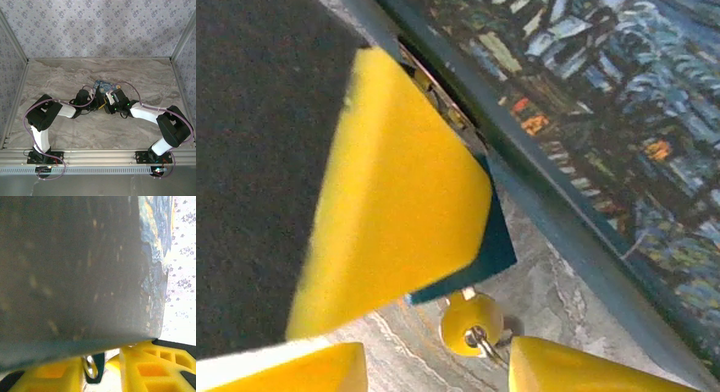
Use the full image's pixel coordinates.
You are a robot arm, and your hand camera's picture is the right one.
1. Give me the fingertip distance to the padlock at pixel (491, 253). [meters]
Something like 0.026 m.
